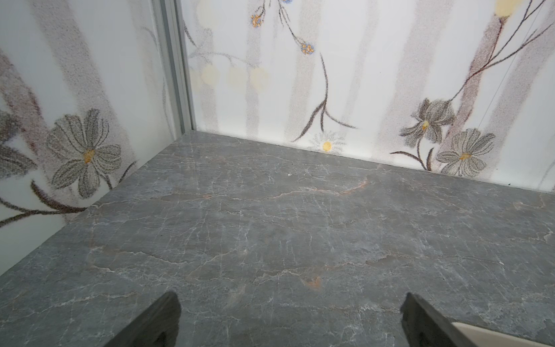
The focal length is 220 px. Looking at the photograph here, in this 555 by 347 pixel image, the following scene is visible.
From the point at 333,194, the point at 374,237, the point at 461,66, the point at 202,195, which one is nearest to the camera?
the point at 374,237

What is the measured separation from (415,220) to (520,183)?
1.150ft

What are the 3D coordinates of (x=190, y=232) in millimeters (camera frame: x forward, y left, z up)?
(271, 100, -65)

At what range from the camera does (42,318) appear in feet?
0.636

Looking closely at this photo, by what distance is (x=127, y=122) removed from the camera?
0.383m

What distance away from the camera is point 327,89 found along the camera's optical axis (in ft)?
1.438

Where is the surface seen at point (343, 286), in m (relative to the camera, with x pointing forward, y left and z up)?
(0.227, -0.069, -0.109)

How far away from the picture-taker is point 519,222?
323 millimetres

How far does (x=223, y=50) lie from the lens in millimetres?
437

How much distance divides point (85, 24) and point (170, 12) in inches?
5.73

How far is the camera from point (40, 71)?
10.41 inches

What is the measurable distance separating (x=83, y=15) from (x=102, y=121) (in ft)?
0.399

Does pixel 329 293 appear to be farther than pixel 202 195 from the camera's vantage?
No

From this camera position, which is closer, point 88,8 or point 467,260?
point 467,260

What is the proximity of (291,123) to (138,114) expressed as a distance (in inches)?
11.08

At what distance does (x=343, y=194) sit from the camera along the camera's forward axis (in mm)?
349

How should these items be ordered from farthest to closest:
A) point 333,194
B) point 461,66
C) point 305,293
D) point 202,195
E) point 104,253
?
point 461,66 → point 333,194 → point 202,195 → point 104,253 → point 305,293

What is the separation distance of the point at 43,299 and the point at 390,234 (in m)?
0.358

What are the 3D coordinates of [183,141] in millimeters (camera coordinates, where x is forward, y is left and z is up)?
(442, 176, 57)

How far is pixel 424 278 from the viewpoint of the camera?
23.7cm

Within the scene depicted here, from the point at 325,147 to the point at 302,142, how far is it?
0.053 meters

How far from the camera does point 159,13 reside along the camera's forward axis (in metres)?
0.397

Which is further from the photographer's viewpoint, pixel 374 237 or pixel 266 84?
pixel 266 84
